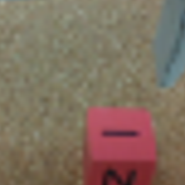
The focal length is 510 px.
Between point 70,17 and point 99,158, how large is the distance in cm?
15.4

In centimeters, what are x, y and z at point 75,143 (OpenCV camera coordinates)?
(-1.0, 3.1, 31.1)

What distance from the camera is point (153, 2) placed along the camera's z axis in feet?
1.346

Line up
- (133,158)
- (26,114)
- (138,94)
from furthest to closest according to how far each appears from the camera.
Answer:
1. (138,94)
2. (26,114)
3. (133,158)

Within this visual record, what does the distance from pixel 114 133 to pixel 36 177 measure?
0.054 m

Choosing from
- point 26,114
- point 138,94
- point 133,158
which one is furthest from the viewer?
point 138,94

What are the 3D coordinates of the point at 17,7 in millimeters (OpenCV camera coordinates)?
(-58, -66, 388)

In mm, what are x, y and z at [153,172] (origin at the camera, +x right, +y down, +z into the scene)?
(31, 41, 273)

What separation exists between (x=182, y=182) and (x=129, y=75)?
0.281ft

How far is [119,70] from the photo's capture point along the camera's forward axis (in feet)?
1.169

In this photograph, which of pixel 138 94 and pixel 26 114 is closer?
pixel 26 114

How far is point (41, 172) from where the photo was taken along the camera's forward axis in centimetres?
29.5

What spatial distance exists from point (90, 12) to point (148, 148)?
6.16 inches

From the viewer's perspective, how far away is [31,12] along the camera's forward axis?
1.267ft

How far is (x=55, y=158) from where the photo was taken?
0.992 ft

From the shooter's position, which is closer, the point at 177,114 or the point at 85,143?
the point at 85,143

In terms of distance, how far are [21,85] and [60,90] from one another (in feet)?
0.085

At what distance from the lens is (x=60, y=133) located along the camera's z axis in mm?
315

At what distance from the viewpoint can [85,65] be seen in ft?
1.168

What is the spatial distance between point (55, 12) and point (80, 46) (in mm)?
40

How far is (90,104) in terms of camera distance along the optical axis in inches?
13.12

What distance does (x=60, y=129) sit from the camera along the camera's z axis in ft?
1.041

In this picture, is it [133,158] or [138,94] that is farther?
[138,94]
